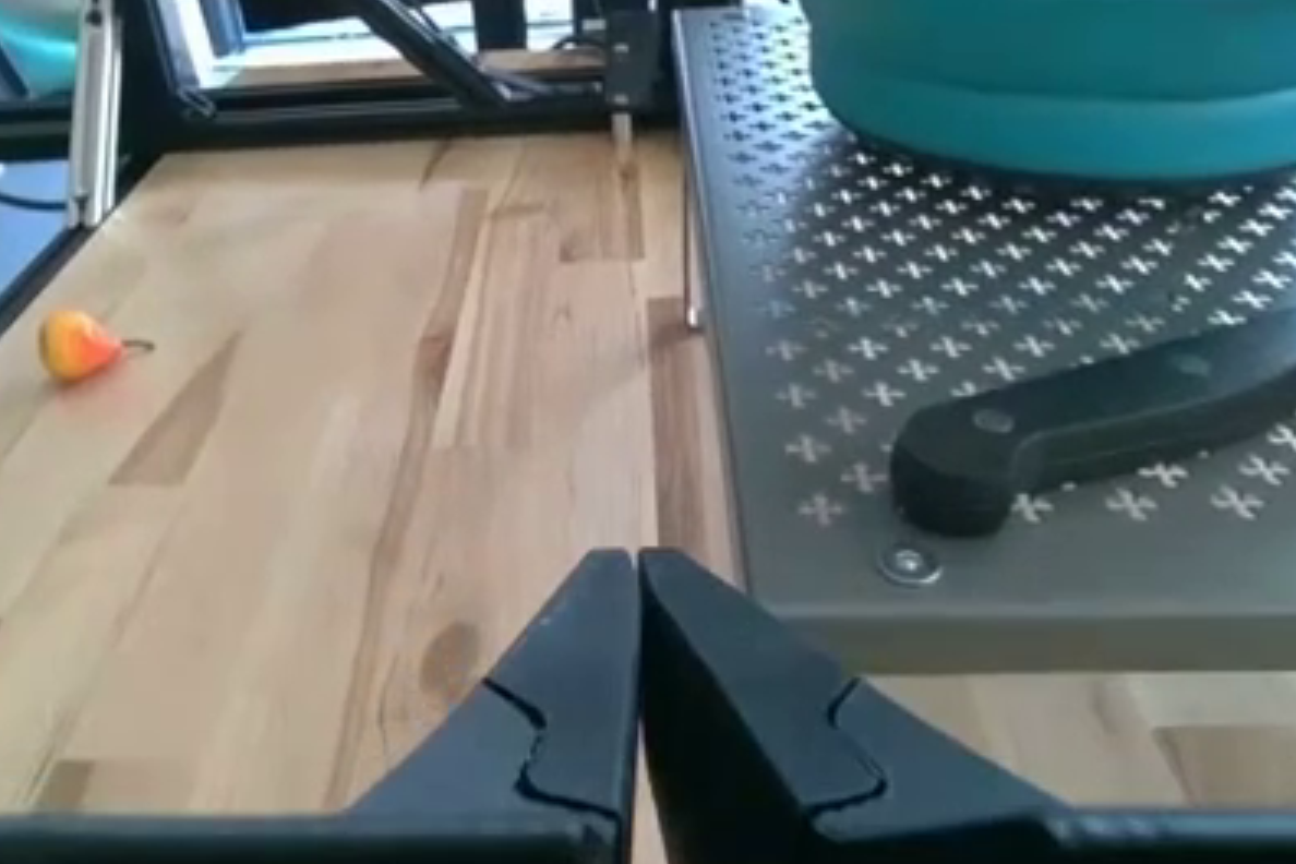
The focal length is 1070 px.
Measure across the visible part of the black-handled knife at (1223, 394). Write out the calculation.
True span ≈ 1.9 cm
Edge pixels: (1206, 331), (1236, 438)
Span in pixels = √((1236 − 1206)² + (438 − 331)²) = 111 px
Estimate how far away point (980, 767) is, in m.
0.064
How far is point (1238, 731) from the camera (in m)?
0.283
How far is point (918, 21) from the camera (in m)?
0.225
